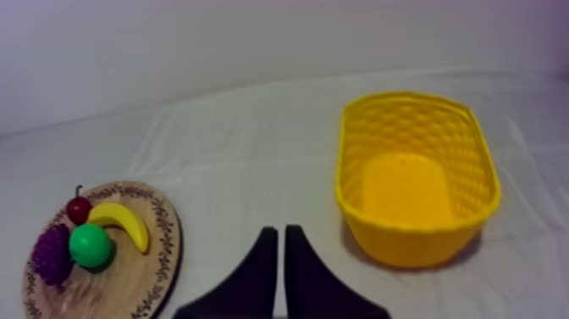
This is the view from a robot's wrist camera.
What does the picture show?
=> It shows a gripper over a white cloth with a round board of toy fruit and an empty yellow basket.
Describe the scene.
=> A round wooden board with toy fruit sits on the left of a white cloth surface, and an empty yellow basket sits on the right. The fruit includes a banana, a round green piece, a red one with a stem and a purple bunch. Dark gripper fingers reach in from the bottom edge.
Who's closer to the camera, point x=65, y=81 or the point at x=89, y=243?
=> point at x=89, y=243
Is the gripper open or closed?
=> The gripper looks nearly closed, with just a narrow gap between its fingertips.
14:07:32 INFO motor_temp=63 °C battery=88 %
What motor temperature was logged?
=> The logged motor temperature was 63 °C.
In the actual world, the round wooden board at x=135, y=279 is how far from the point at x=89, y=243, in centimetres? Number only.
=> 8.1
